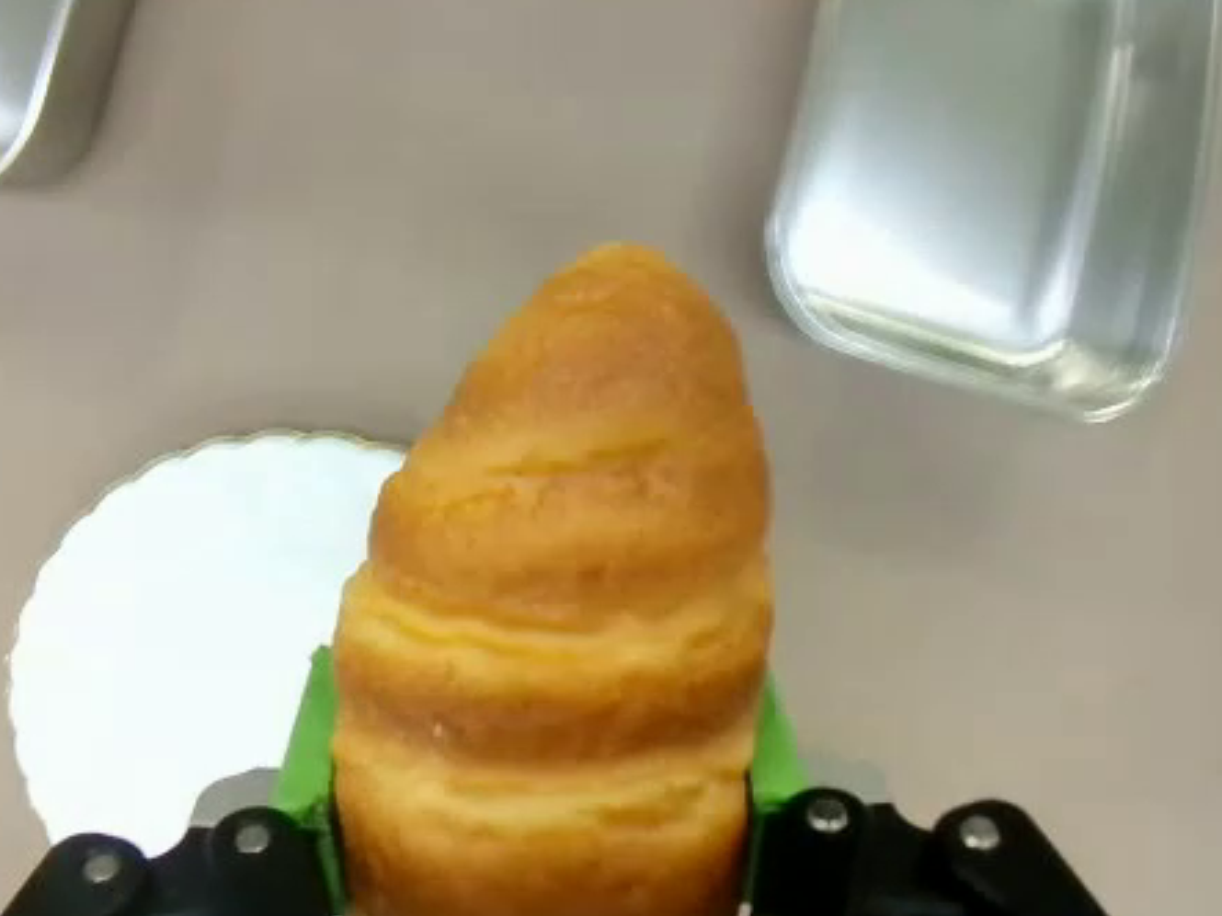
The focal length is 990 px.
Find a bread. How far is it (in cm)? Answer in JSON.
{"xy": [553, 638], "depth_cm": 10.3}
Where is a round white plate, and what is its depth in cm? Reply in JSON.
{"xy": [177, 611], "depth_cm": 32.3}
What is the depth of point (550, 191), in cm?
30.2
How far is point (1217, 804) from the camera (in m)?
0.32
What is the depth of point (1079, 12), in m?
0.28
